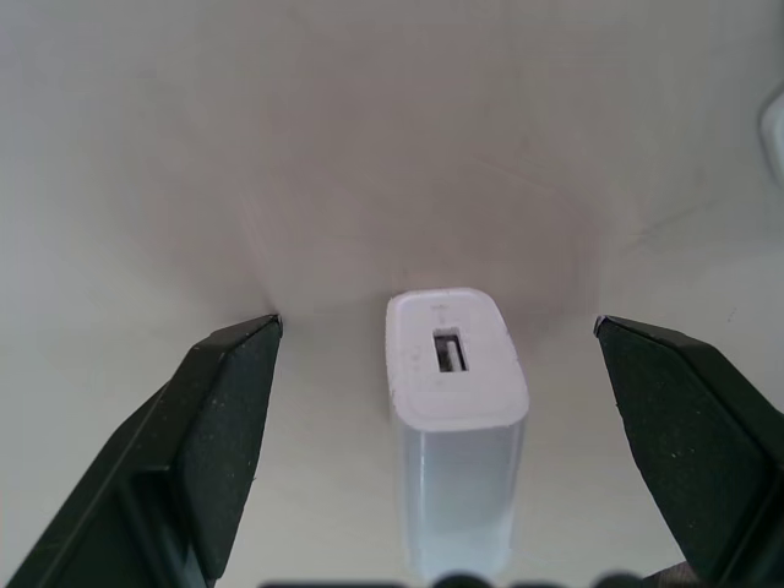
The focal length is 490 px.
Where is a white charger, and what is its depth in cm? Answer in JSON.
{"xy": [457, 404], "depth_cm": 8.0}
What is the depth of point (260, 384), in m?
0.088
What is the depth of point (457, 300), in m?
0.096
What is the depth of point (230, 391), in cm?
7.3
